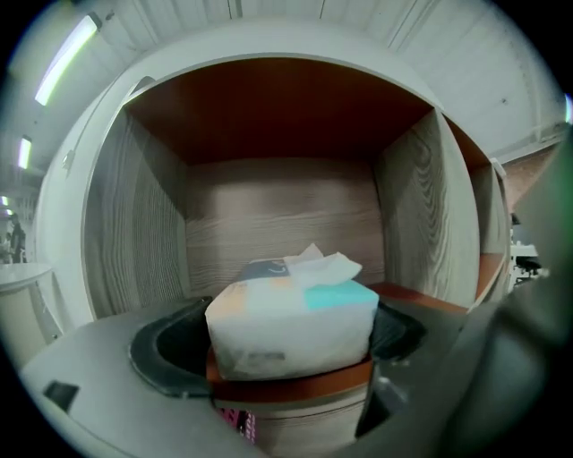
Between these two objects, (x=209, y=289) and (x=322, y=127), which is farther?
(x=209, y=289)

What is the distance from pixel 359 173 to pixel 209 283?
0.902 ft

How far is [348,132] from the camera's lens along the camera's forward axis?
0.136 m

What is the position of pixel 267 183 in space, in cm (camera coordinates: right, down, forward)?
(-2.7, -6.0, 17.7)

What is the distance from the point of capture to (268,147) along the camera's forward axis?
161 mm

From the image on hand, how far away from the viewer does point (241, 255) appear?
0.168 m

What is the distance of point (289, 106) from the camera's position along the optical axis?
10.2 cm

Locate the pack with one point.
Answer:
(290,326)

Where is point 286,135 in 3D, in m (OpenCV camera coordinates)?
(0.000, -0.110, 0.142)

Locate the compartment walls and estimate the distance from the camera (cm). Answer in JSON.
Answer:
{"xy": [407, 214], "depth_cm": 14.2}

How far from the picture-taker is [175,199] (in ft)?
0.468

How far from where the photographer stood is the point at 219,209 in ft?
0.557

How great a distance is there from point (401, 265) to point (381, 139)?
0.576ft

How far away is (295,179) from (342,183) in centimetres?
7.1

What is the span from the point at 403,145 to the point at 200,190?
0.281 metres

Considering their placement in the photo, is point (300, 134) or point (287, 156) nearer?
point (300, 134)

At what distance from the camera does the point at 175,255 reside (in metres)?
0.136

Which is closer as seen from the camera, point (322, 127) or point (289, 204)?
point (322, 127)

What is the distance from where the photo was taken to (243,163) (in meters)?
0.176
